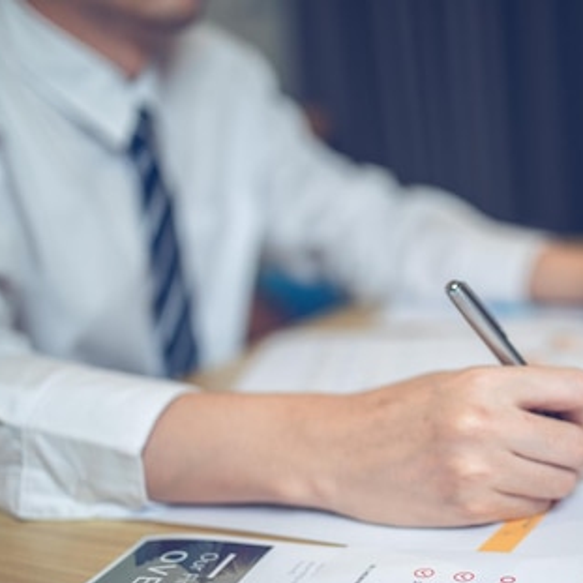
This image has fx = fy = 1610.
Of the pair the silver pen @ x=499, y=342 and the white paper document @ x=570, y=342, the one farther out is the white paper document.
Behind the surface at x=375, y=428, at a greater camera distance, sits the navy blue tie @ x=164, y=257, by 26.6 cm.
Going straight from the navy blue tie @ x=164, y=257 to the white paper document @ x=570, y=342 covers 24.7 cm.
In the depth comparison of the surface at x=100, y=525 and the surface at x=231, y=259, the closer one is the surface at x=100, y=525.
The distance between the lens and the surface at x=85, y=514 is 70.7 cm.
